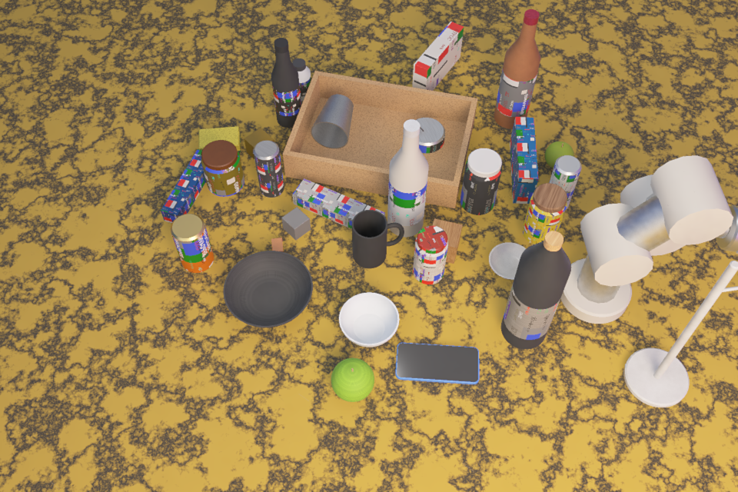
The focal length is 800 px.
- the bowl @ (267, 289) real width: 0.17 m
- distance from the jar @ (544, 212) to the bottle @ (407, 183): 0.28 m
